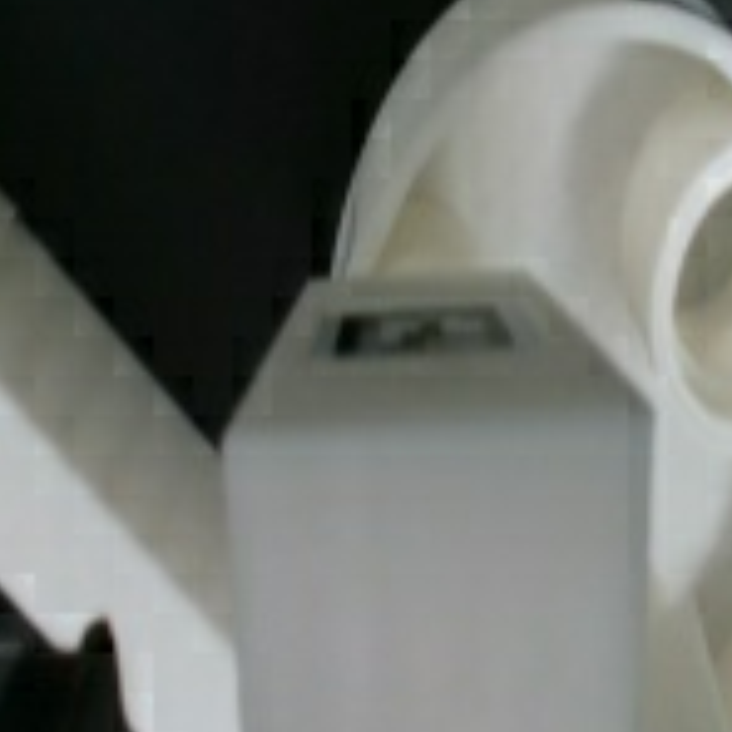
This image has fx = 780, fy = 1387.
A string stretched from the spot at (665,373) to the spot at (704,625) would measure 46 mm.
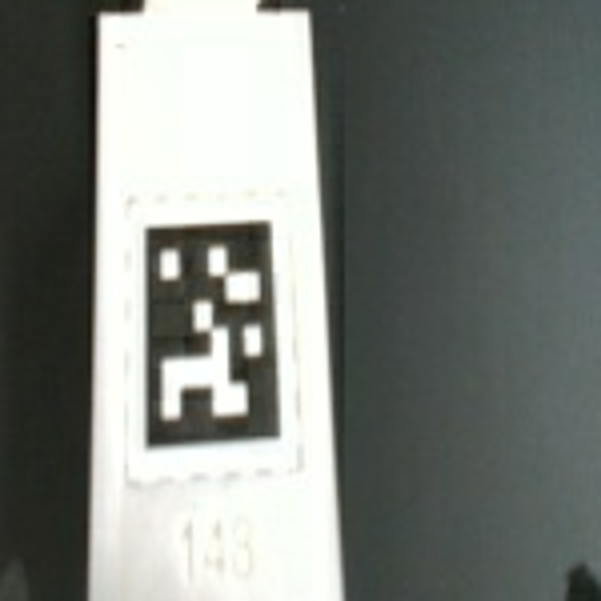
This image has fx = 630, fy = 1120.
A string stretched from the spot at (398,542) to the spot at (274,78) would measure 58 mm.
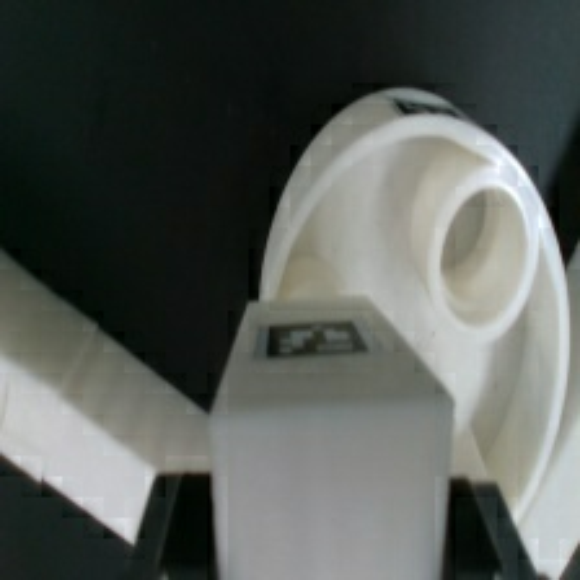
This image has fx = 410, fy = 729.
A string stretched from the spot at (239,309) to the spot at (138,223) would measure 42 mm.
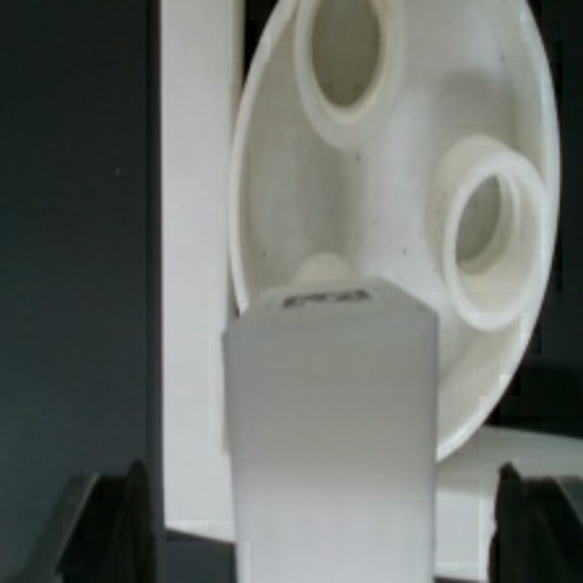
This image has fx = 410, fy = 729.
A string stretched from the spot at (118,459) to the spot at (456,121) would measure 154 mm.
